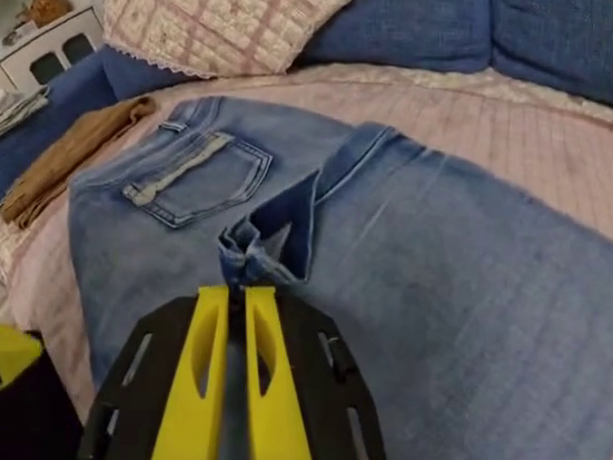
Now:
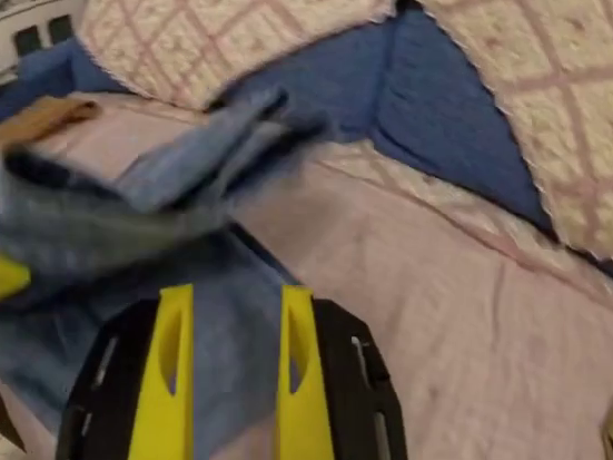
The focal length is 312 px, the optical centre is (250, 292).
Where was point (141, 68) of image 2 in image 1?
[195, 45]
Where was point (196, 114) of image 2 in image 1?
[279, 75]
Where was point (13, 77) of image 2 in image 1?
[44, 101]
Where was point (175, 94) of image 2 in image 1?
[246, 60]
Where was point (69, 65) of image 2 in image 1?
[103, 74]
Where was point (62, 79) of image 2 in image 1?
[99, 92]
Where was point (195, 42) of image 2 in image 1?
out of view
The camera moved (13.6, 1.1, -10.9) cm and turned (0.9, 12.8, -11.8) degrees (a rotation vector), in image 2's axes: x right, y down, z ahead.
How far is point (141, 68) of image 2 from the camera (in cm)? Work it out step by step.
Same point in image 1: (195, 45)
Lens distortion: too large to triangulate
Estimated depth ≈ 60.8 cm
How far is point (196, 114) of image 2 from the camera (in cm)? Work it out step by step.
Same point in image 1: (279, 75)
Lens distortion: too large to triangulate
Estimated depth ≈ 59.8 cm
